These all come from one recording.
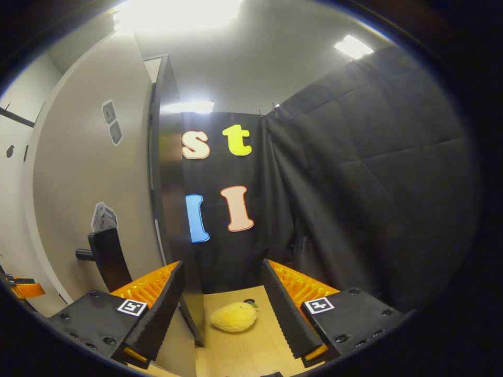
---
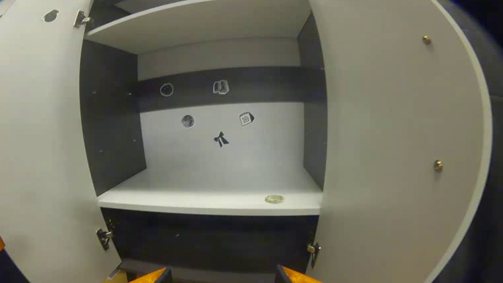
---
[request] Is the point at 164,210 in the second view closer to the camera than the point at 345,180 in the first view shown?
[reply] yes
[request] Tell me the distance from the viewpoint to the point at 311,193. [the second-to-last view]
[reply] approximately 85.6 centimeters
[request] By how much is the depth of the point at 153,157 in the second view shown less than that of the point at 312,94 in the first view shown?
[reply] 17.1 centimeters
